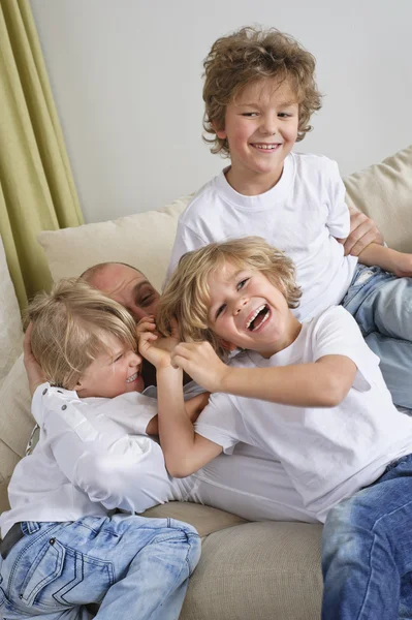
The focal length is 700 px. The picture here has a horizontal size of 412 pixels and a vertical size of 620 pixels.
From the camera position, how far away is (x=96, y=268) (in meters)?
1.70

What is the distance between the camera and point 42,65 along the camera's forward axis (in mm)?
2506

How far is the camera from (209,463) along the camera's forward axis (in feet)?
4.91

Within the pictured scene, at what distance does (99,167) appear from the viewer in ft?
8.75

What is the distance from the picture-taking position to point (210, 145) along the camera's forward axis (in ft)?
8.48

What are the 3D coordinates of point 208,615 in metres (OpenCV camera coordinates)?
(0.00, 0.55, 1.25)

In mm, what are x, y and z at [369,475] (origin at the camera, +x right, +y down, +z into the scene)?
(298, 303, 1273)

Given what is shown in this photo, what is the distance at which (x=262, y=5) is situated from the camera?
2383 millimetres

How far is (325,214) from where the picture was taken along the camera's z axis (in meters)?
1.71

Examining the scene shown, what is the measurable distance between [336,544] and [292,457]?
0.24 metres

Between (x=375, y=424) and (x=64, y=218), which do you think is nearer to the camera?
(x=375, y=424)

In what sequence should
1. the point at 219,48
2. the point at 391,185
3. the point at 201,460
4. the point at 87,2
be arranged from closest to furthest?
the point at 201,460 → the point at 219,48 → the point at 391,185 → the point at 87,2

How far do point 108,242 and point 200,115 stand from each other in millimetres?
736

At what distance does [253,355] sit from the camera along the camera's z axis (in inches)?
57.8

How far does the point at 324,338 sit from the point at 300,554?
0.39m

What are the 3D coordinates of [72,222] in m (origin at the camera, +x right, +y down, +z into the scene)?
(-0.50, -0.33, 2.63)

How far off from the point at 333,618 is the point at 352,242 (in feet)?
3.45

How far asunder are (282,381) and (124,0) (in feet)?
5.87

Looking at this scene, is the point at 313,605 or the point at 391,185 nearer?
the point at 313,605

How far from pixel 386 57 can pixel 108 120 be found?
1.01m

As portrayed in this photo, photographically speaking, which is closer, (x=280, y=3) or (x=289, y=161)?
(x=289, y=161)

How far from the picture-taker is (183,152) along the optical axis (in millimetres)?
2596

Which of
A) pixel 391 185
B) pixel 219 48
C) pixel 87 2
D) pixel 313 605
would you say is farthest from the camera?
pixel 87 2
